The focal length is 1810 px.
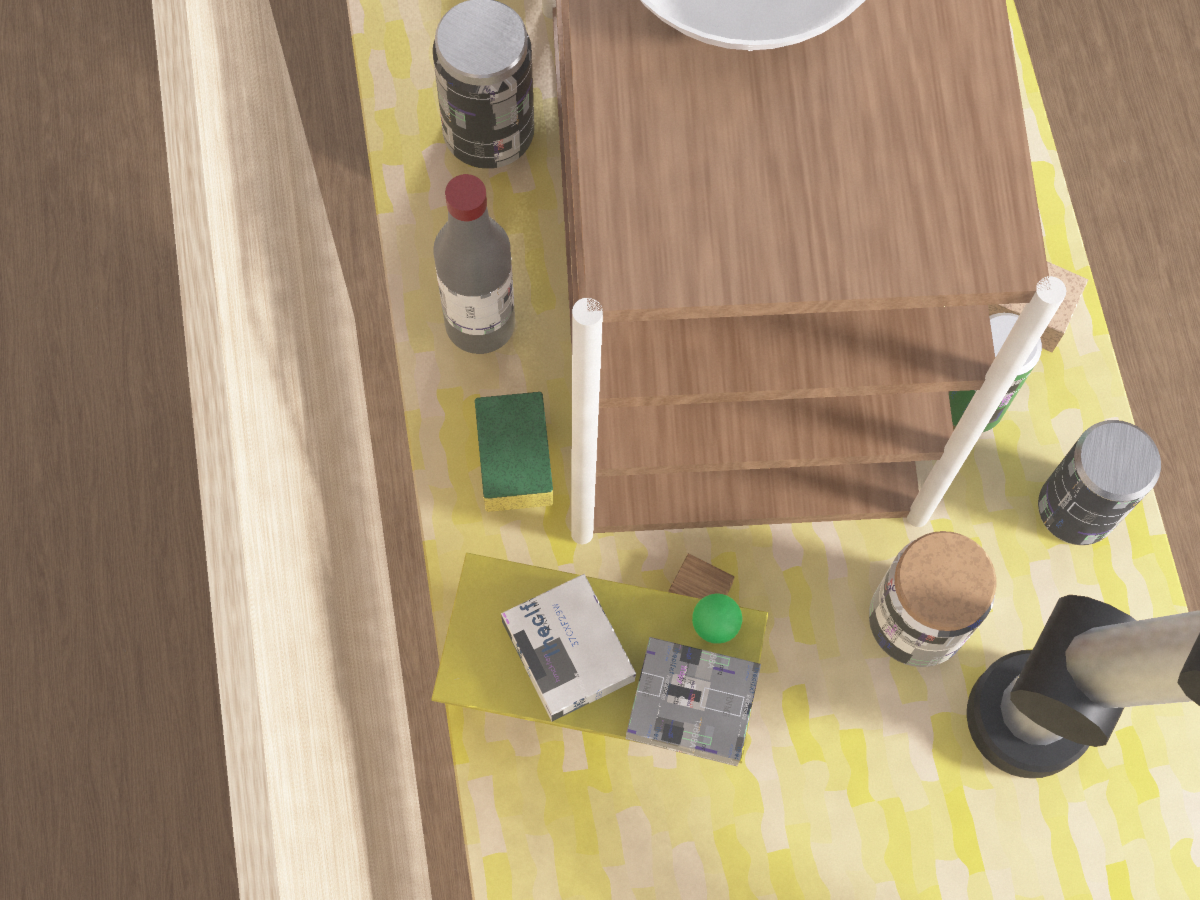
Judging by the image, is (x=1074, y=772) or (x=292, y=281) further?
(x=292, y=281)

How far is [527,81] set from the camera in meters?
1.494

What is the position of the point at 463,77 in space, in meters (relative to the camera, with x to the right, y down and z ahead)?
(-0.109, -0.299, 1.455)

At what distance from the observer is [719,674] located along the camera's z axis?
1.320 metres

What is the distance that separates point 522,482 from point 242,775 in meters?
0.545

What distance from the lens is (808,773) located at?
1.414 metres

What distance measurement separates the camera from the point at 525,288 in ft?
5.092

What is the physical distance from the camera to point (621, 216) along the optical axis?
1088mm

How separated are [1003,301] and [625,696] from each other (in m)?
0.432

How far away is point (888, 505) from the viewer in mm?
1472

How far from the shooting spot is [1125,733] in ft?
4.689

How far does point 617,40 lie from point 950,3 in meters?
0.212

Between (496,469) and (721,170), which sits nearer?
(721,170)

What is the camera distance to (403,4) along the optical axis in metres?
1.647

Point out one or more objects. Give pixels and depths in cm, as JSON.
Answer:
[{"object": "jar", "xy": [932, 598], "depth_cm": 133.8}]

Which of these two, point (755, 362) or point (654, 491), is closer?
point (755, 362)

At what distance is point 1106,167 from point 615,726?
159.1 centimetres

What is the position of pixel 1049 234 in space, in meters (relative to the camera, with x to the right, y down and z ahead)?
(0.391, -0.187, 1.578)
